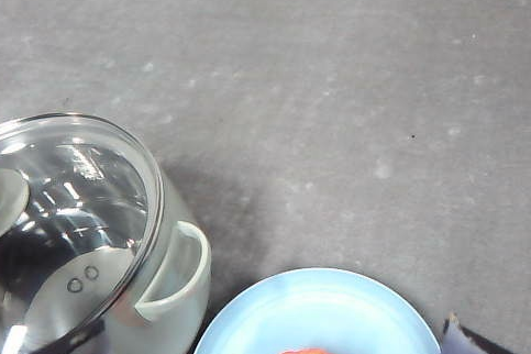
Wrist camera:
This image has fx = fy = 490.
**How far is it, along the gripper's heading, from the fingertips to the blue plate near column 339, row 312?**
25.3 cm in the pointing direction.

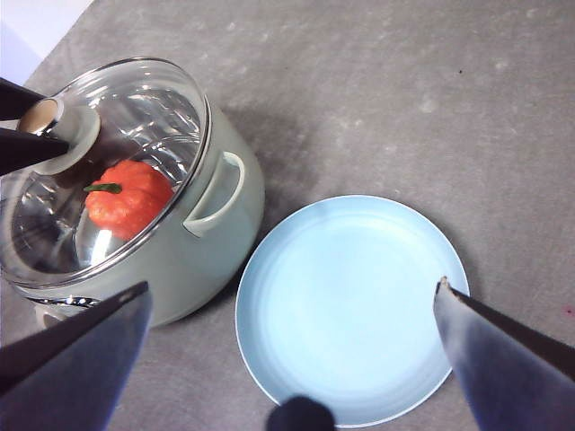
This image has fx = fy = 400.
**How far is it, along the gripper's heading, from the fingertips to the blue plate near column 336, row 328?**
17.9 cm in the pointing direction.

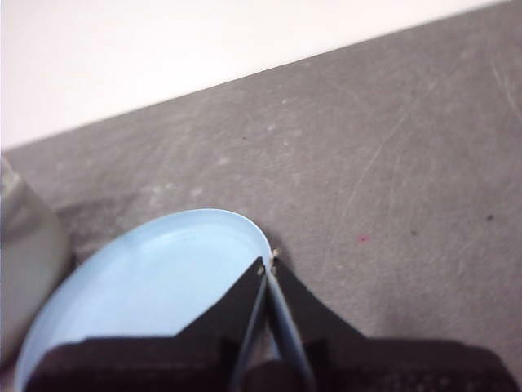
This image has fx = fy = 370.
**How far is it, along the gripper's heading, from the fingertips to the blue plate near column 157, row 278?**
16.1 cm in the pointing direction.

